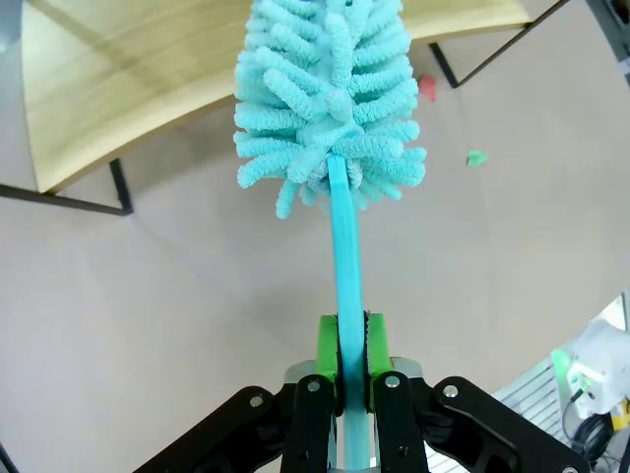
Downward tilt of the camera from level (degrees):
84
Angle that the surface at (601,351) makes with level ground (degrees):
85
